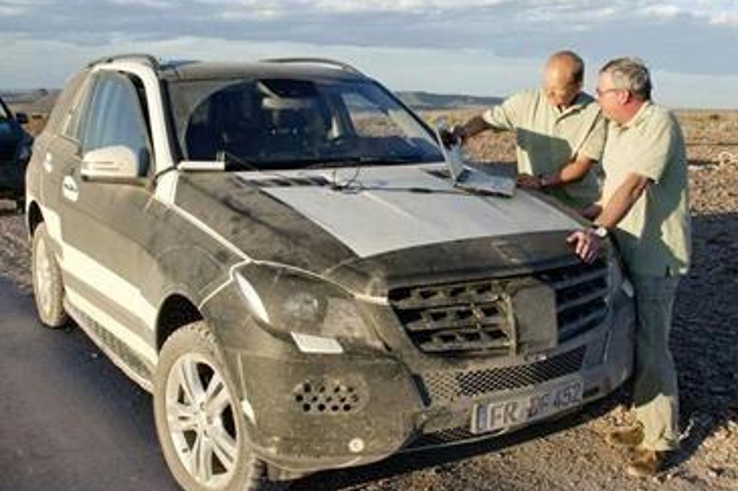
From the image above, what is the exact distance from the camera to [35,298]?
755 centimetres

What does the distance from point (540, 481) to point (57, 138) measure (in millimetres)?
4144

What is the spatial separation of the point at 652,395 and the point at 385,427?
5.32 feet

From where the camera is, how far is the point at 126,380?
596 cm

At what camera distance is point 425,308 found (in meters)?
3.86

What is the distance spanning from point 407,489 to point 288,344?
1.11 meters

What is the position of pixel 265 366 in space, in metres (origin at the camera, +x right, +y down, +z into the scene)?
(-0.39, 0.46, 3.77)

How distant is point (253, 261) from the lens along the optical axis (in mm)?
3962

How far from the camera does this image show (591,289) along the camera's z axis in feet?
14.3

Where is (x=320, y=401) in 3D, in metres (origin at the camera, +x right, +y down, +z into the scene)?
(-0.18, 0.59, 3.75)

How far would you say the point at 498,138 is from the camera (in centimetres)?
3067

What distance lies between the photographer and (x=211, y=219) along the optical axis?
14.4 feet

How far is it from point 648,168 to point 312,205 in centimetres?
155

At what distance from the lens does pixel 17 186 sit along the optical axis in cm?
1286

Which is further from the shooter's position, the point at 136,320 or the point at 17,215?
the point at 17,215

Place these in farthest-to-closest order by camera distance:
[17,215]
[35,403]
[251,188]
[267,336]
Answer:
[17,215], [35,403], [251,188], [267,336]

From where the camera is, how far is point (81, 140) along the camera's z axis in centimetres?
633

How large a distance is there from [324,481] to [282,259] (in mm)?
1191

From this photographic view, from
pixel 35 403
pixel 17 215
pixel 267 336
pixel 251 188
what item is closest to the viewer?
pixel 267 336

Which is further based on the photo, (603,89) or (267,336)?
(603,89)

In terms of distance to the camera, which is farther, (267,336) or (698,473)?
(698,473)

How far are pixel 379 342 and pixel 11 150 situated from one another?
406 inches

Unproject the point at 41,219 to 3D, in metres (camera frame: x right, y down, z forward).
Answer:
(-2.35, -0.19, 7.06)
